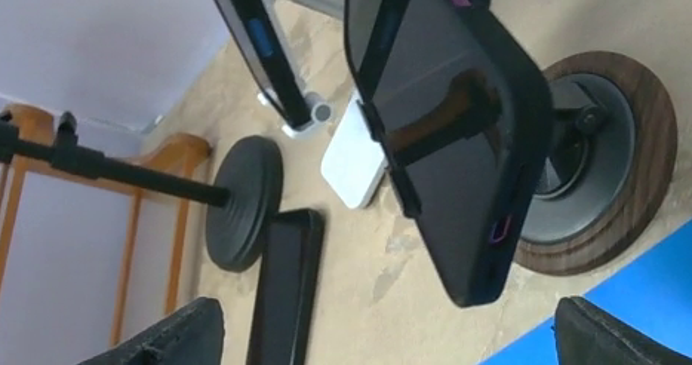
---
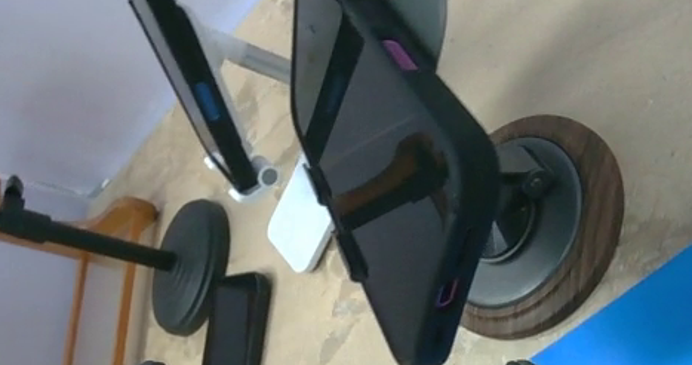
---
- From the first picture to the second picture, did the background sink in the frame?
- yes
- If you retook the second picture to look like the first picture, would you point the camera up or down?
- down
